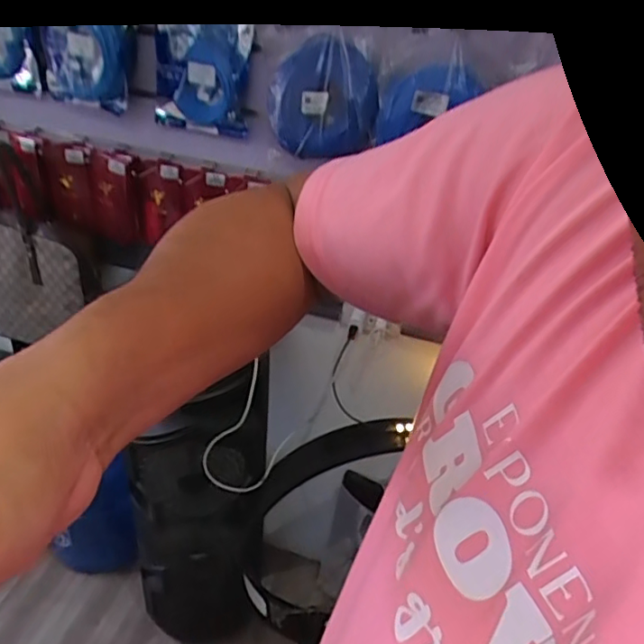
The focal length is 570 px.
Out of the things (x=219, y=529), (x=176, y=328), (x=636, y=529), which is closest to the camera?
(x=636, y=529)

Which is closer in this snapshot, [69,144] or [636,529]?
[636,529]

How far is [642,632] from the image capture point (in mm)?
159

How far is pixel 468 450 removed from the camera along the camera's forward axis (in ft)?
0.79

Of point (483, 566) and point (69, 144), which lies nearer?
point (483, 566)

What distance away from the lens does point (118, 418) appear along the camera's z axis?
21.6cm

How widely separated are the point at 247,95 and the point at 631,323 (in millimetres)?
911

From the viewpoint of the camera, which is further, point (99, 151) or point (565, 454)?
point (99, 151)

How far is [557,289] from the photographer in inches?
8.99

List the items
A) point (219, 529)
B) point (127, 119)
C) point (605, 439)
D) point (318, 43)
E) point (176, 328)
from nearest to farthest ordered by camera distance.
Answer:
point (605, 439)
point (176, 328)
point (318, 43)
point (127, 119)
point (219, 529)

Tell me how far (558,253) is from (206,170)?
0.87 m

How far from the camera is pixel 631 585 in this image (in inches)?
6.46

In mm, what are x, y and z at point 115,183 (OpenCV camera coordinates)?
(-379, -253, 1050)

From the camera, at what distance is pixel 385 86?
83.0 cm

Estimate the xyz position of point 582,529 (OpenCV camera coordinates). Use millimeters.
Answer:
(84, 67, 185)

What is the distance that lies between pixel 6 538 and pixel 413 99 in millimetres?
779

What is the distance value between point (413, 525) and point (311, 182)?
8.35 inches

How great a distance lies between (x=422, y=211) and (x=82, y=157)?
97.2cm

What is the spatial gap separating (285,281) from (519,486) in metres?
0.19

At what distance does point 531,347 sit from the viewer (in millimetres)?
230

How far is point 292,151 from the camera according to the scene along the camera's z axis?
90.5 centimetres

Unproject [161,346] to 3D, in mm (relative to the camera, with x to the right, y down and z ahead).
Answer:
(-68, 11, 244)

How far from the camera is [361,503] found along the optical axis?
1293 mm
